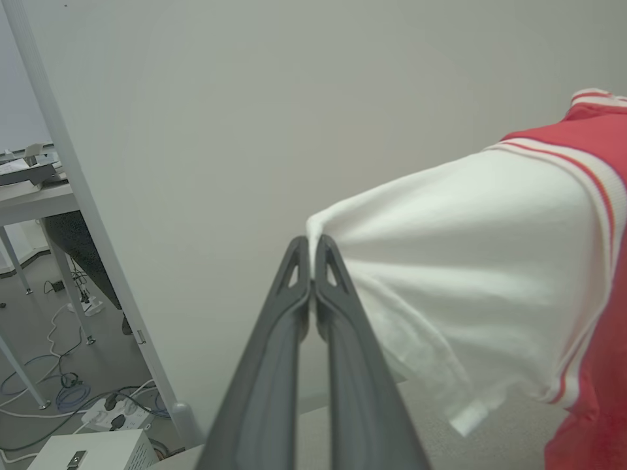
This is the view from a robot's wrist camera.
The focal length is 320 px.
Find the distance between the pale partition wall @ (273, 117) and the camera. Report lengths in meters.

around 0.513 meters

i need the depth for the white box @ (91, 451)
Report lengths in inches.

around 28.3 inches

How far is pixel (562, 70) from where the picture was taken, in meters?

around 0.587 meters

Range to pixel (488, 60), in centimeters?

around 55.6 centimeters

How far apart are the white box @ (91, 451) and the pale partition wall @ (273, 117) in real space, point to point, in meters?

around 0.867 meters

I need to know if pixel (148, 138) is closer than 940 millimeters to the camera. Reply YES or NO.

YES

